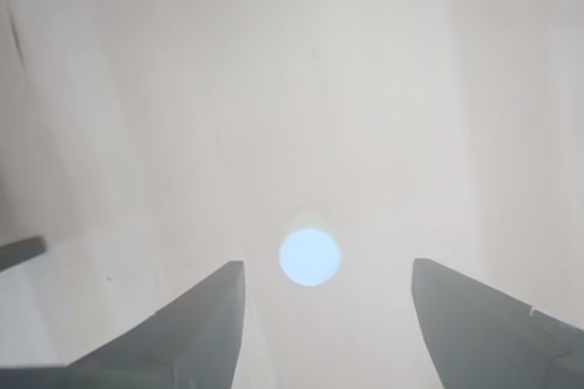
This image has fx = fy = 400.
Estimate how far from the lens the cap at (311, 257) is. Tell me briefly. That's 17.8 centimeters.
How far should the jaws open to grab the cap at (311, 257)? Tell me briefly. Close to 2.7 centimeters.
